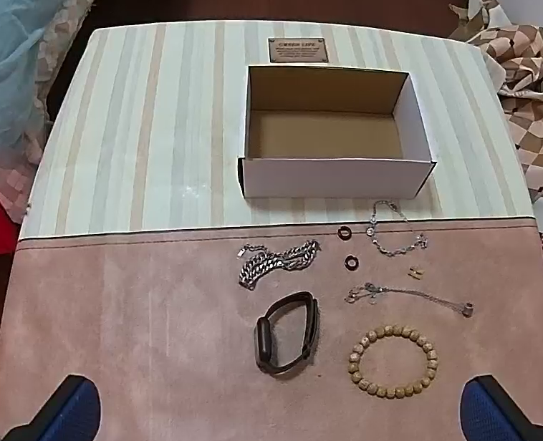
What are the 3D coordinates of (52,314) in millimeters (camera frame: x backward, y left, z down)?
(-379, 211, 88)

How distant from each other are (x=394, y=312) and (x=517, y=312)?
136 mm

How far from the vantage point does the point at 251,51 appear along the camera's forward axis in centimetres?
53.8

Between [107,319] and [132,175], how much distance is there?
156mm

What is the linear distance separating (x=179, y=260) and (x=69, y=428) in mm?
323

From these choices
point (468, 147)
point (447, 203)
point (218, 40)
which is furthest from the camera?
point (218, 40)

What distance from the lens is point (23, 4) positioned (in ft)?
1.498

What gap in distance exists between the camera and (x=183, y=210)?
432 millimetres

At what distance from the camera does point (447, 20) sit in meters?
1.280

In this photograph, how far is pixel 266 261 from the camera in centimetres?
40.8

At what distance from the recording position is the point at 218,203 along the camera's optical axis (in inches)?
17.21

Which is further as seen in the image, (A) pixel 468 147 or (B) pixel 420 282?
(A) pixel 468 147

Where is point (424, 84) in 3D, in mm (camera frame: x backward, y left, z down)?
(-521, -194, -176)

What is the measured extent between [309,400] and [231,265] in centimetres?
14.2

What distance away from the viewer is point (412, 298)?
1.299ft

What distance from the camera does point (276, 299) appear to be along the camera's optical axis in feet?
1.290

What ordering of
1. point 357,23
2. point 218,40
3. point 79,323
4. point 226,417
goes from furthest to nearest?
point 357,23 → point 218,40 → point 79,323 → point 226,417

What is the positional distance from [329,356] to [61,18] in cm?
63.0

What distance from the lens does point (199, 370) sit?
0.362 metres

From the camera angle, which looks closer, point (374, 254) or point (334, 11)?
point (374, 254)

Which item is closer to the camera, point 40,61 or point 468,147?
point 468,147

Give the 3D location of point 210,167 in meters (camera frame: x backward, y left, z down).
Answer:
(-0.455, 0.064, -0.055)

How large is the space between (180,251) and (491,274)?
31.2 centimetres
